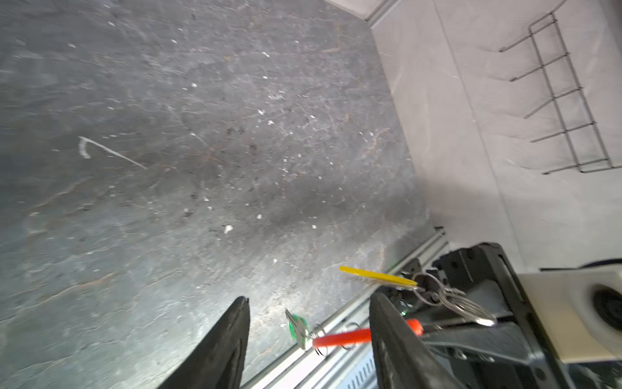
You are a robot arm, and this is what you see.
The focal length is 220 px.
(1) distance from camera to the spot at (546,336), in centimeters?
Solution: I'd estimate 14.4 cm.
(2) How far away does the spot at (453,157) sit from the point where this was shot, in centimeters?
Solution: Around 68.4 cm.
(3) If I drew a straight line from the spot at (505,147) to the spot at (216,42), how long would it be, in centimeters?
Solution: About 73.4 cm apart.
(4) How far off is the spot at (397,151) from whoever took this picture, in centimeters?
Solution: About 67.3 cm from the camera.
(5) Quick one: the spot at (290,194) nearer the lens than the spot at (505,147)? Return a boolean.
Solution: true
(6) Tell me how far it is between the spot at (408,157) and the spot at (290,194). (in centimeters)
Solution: Around 47.6 cm.
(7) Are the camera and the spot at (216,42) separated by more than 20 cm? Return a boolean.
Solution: true
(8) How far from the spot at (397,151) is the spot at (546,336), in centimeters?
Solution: I'd say 57.2 cm.
